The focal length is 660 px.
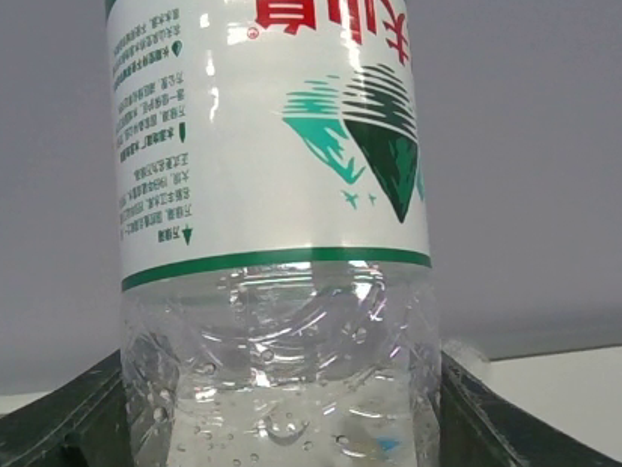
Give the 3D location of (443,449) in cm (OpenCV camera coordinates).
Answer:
(2.2, 3.5, 10.4)

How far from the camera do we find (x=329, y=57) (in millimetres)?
107

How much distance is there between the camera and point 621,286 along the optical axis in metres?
0.773

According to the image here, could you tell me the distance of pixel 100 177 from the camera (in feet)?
1.681

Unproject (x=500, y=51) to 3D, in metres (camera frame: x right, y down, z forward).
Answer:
(0.147, -0.140, 0.516)

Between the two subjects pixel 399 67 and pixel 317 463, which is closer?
pixel 317 463

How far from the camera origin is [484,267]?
27.20 inches

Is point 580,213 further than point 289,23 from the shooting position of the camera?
Yes

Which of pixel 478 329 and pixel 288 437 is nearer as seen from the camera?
pixel 288 437

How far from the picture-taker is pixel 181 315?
10.2 cm

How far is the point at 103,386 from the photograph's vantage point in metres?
0.108

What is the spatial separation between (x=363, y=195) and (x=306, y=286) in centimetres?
1.8

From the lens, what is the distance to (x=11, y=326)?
1.949 feet

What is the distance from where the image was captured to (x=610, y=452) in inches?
26.67

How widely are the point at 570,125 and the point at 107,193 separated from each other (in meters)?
0.400

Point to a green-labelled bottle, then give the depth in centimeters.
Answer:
(268,92), 10.3 centimeters

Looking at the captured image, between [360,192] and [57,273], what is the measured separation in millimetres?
517

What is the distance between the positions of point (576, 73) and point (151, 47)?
0.509 m
